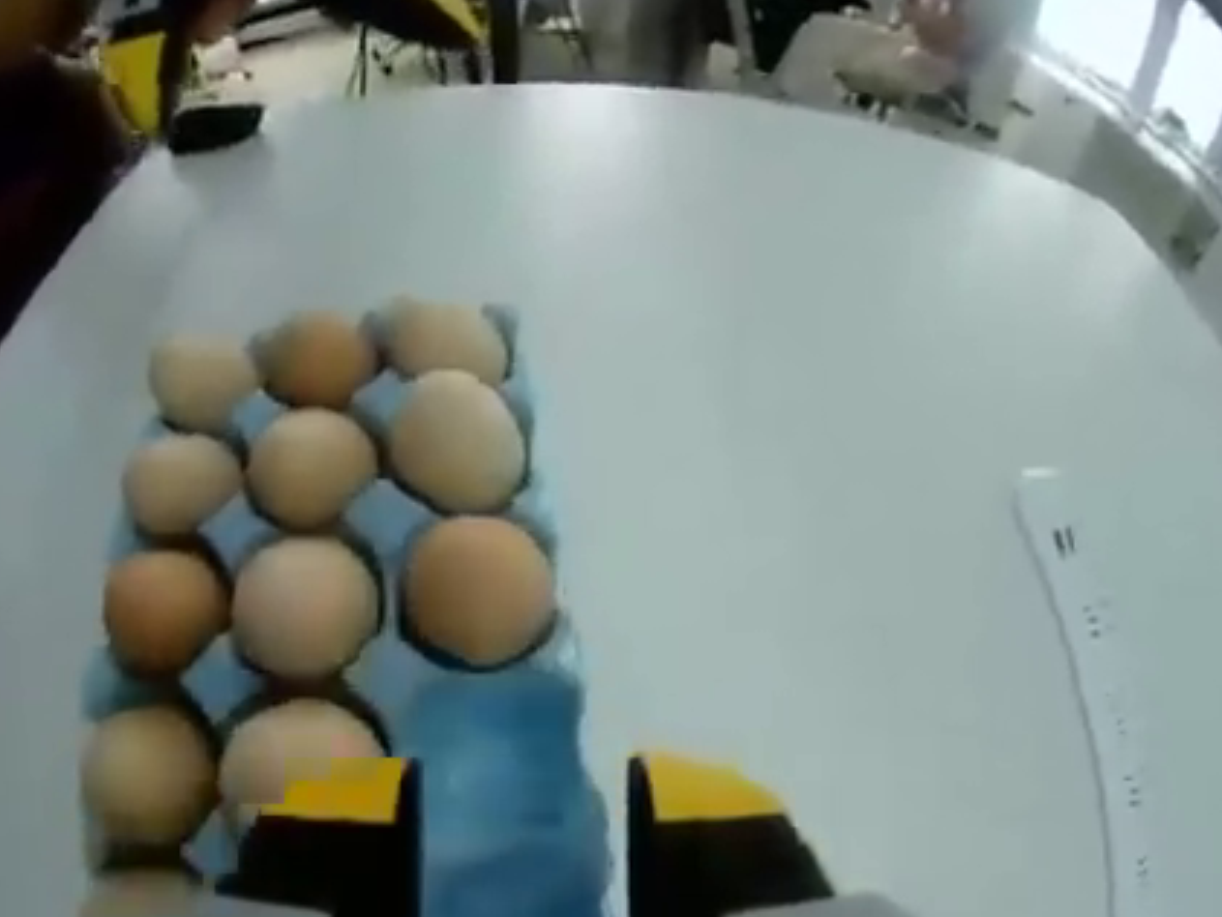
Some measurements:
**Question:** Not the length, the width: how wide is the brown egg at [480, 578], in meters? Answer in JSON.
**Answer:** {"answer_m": 0.037}

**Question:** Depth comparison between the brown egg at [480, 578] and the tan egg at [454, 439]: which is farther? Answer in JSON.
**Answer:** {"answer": "tan egg"}

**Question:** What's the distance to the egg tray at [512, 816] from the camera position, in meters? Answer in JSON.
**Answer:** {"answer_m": 0.133}

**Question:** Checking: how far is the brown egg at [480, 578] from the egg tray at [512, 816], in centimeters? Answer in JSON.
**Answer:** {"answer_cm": 6.1}

